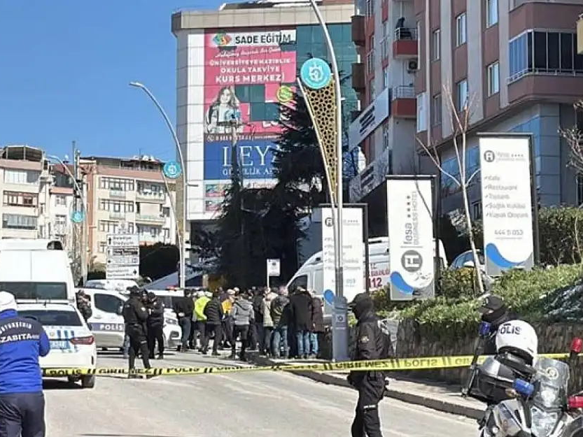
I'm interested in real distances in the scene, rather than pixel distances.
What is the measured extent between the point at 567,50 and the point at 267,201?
74.6 ft

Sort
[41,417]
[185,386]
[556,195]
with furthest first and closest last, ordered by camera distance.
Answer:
[556,195] > [185,386] > [41,417]

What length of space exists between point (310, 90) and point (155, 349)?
32.0ft

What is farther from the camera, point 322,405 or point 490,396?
point 322,405

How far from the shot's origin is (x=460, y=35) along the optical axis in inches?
1819

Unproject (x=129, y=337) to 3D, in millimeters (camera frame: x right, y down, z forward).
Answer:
(-3051, 2246, 21884)

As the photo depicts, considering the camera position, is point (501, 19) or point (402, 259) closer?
point (402, 259)

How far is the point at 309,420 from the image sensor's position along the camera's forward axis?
15357mm

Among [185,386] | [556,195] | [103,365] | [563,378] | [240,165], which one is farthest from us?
[240,165]

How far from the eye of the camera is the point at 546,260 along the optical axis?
26.0m

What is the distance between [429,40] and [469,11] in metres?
4.89

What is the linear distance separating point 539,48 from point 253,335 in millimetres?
16415

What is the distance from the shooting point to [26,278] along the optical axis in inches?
1044

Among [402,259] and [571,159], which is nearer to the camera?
[402,259]

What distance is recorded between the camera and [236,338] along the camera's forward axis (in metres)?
31.2

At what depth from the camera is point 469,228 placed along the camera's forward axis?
75.6 ft

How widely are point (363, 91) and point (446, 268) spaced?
39721 millimetres

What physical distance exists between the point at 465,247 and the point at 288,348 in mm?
17166

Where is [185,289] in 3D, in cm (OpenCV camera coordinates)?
(-324, 219, 3553)

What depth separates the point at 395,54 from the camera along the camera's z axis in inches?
2090

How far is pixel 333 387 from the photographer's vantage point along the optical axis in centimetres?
2129

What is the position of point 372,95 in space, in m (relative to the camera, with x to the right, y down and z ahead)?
(4.26, -6.46, 60.56)

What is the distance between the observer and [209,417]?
1564 cm
